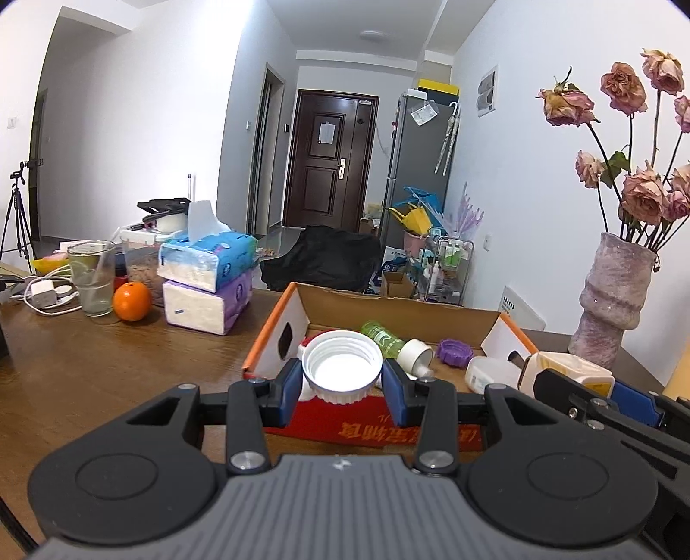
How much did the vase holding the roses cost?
The photo cannot show that.

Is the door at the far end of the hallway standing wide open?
No, the door at the far end of the hallway is closed.

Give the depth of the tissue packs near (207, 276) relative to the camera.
0.40m

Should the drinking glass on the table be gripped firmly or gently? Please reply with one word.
Gently

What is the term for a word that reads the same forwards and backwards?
A palindrome

